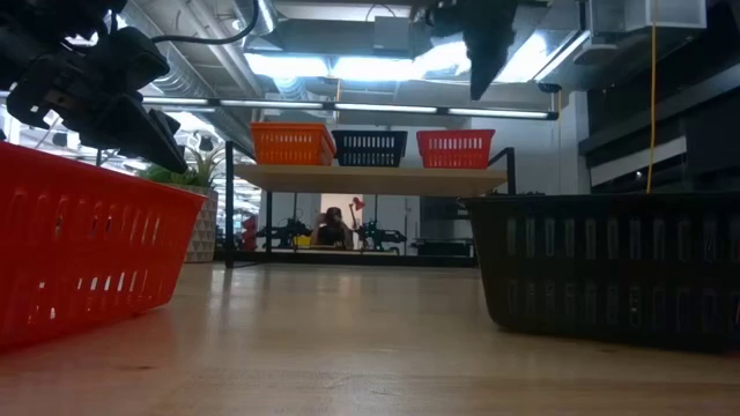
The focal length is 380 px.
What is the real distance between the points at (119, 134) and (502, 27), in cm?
45.5
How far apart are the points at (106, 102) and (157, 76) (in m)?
0.09
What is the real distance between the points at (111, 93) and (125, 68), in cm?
3.8
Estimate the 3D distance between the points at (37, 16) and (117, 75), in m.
0.09
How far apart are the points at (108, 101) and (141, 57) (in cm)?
5.9
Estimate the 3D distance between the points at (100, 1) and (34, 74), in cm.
13.5
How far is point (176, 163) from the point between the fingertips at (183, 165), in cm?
0.9
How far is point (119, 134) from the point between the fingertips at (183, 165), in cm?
6.1
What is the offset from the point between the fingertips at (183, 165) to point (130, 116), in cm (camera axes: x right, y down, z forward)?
-3.7, -4.4, -2.4
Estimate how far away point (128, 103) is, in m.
0.35
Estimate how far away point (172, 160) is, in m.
0.36
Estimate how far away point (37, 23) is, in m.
0.38
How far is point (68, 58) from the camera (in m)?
0.29
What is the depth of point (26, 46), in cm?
34.8
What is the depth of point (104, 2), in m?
0.37
